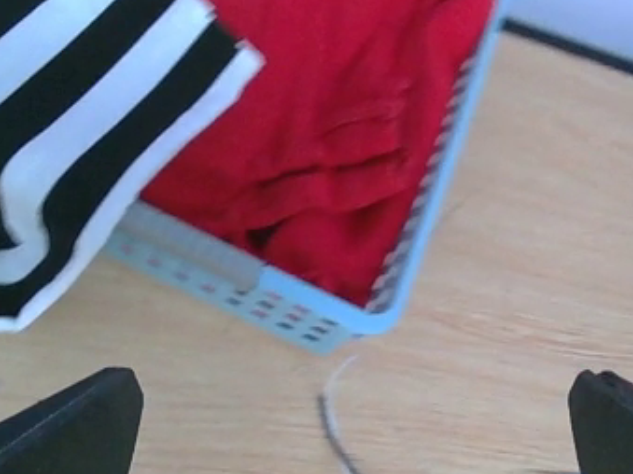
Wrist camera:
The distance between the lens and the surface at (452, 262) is 17.8in.
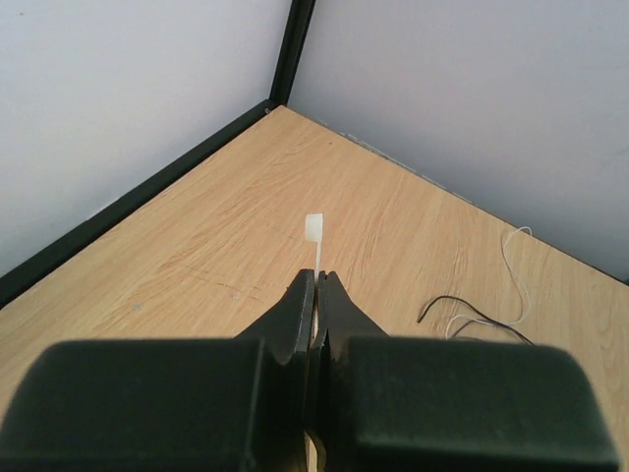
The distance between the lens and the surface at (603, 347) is 19.5in.
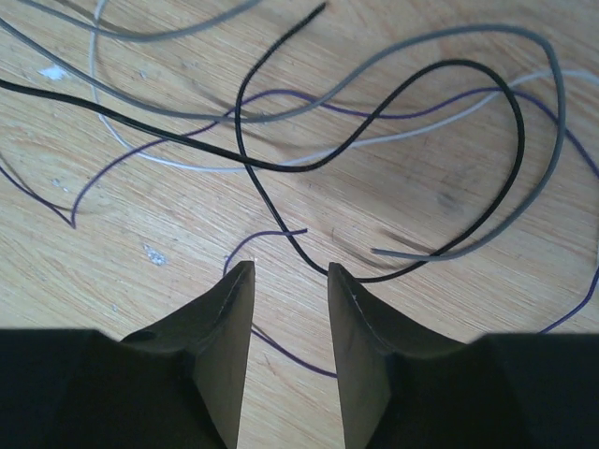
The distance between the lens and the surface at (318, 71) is 6.9in.
